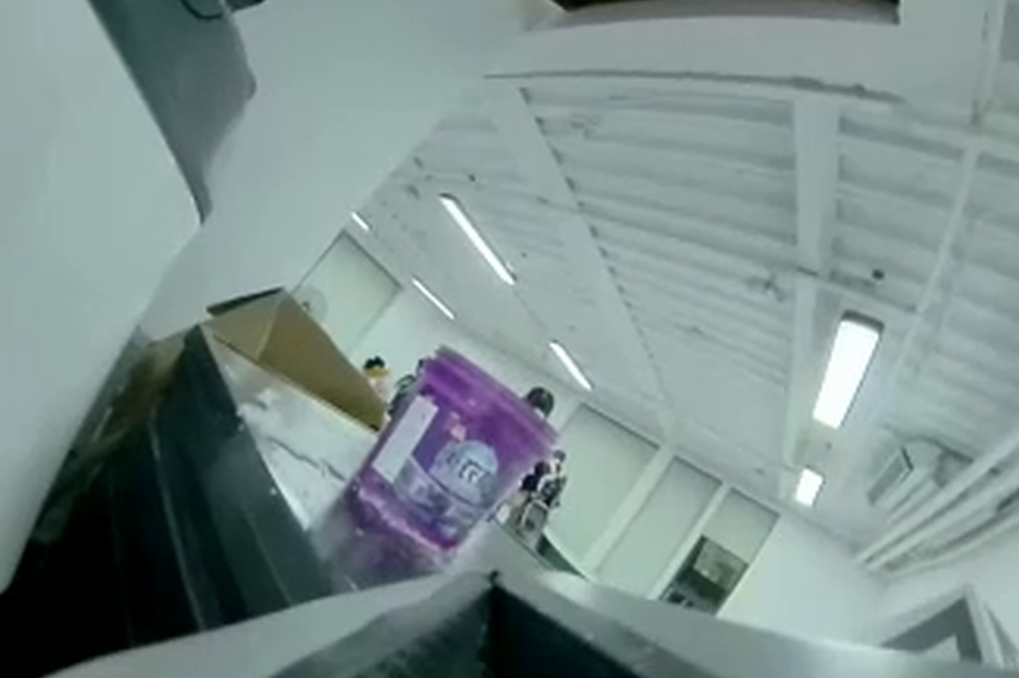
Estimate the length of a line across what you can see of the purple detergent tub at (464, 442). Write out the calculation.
Physical size ~ 12.6 cm
Edges: (392, 426), (496, 506)
Size in pixels = sqrt((496 - 392)**2 + (506 - 426)**2) = 131 px
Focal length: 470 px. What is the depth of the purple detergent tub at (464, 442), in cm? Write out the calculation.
Depth = focal length * physical size / size in pixels = 470 * 12.6 / 131 = 45.2 cm
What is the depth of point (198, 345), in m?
0.493
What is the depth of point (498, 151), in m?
3.182
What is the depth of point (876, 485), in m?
2.886
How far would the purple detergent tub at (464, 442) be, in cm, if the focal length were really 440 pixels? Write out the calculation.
Depth = focal length * physical size / size in pixels = 440 * 12.6 / 131 = 42.3 cm
